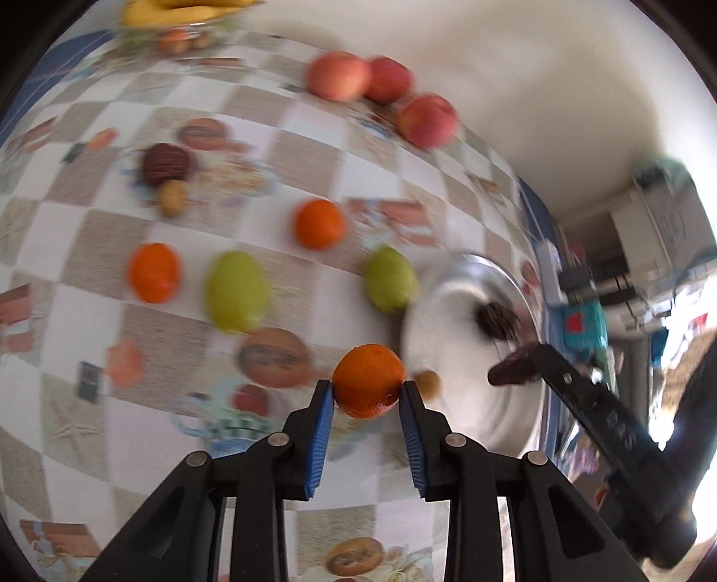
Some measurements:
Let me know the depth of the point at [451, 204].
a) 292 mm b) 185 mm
a
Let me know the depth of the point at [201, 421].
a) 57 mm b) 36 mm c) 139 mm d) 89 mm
c
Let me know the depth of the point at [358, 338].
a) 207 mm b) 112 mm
a
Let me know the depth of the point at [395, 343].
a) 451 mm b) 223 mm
b
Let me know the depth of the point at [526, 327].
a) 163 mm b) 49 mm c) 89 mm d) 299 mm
d
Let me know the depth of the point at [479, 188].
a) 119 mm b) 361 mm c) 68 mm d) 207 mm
b
